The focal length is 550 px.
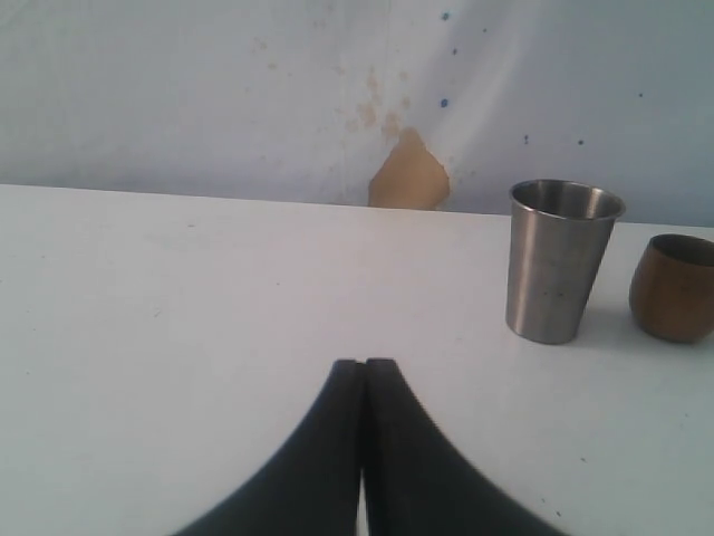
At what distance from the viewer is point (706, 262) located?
0.475 m

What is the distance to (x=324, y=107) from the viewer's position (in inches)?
30.03

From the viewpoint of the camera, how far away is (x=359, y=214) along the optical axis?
0.742 m

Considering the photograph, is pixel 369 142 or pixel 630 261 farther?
pixel 369 142

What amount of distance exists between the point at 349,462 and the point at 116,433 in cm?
34.8

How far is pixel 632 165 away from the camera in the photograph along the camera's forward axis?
2.474 feet

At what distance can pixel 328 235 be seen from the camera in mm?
679

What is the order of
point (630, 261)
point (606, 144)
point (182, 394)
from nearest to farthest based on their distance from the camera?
point (182, 394), point (630, 261), point (606, 144)

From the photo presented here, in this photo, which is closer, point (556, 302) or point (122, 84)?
point (556, 302)

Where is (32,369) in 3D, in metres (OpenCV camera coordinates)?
(-0.250, 0.097, 0.430)

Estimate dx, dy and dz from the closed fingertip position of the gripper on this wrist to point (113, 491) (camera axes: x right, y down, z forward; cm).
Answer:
(-14.5, 11.5, 21.0)

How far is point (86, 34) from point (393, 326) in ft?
1.944

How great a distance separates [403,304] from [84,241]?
38.1cm

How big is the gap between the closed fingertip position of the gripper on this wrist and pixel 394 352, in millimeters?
349

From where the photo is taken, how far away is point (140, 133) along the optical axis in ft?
2.652

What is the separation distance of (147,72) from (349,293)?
1.495 ft

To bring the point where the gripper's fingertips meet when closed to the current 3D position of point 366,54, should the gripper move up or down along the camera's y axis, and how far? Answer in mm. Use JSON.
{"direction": "up", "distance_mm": 280}

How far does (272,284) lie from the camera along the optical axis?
562mm

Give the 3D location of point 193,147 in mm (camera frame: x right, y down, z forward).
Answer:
(-238, -140, 810)

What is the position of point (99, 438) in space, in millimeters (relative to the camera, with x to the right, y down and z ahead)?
(-169, 129, 367)

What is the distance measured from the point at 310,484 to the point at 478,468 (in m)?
0.312

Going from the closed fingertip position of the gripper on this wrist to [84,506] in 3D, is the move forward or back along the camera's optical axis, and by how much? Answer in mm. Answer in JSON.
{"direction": "forward", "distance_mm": 199}

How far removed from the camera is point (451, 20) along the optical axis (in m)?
0.695

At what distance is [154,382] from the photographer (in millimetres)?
420

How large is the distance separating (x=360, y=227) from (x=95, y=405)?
0.388m

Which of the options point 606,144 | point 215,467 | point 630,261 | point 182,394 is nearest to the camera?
point 215,467

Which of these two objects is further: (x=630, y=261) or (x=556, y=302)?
(x=630, y=261)
